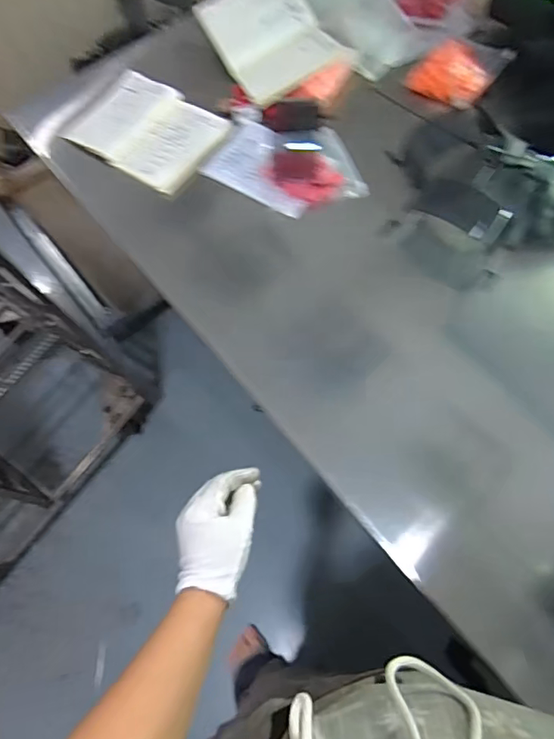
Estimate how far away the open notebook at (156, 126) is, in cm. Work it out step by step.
Edge pixels: (60, 136), (231, 124)
Physical span ~ 28.0 cm
Span in pixels = sqrt((231 - 60)**2 + (136 - 124)**2) = 171 px
Focal length ~ 500 px
Distance from the camera = focal length * physical span / span in pixels = 500 * 28.0 / 171 = 81.9 cm
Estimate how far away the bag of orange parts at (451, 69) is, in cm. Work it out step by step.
Edge pixels: (403, 83), (512, 53)
Physical span ~ 19.2 cm
Span in pixels = sqrt((512 - 403)**2 + (83 - 53)**2) = 113 px
Distance from the camera = focal length * physical span / span in pixels = 500 * 19.2 / 113 = 85.0 cm
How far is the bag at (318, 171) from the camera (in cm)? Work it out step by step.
Edge pixels: (268, 172), (359, 172)
Physical span ~ 14.3 cm
Span in pixels = 359 - 268 = 91 px
Distance from the camera = focal length * physical span / span in pixels = 500 * 14.3 / 91 = 78.6 cm
